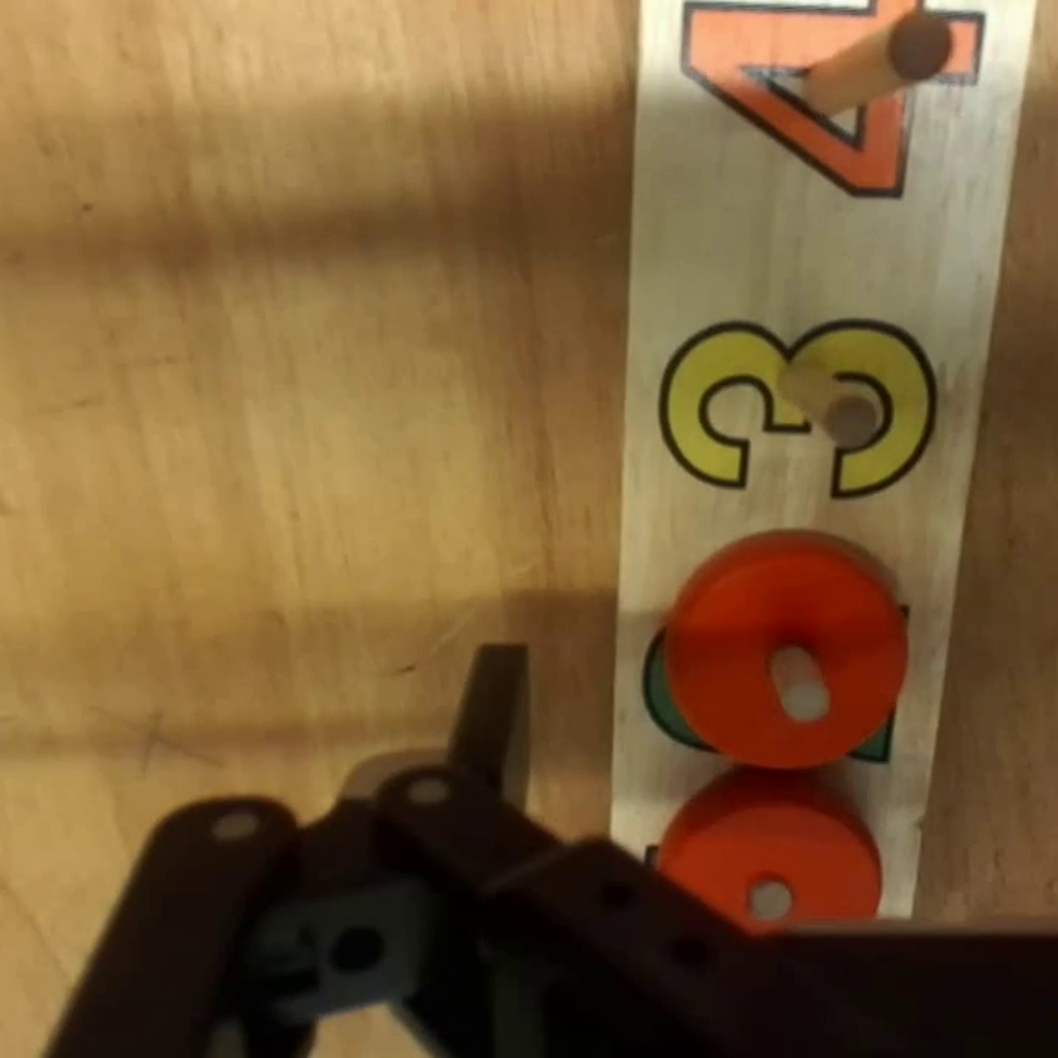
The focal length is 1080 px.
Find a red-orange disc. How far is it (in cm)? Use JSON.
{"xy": [770, 628], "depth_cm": 16.9}
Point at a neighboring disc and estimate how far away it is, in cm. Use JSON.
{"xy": [767, 835], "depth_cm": 17.5}
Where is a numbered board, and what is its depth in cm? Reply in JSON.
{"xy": [803, 265], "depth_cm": 16.6}
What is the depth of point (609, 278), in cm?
16.6
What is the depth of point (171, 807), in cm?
19.3
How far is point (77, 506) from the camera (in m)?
0.177
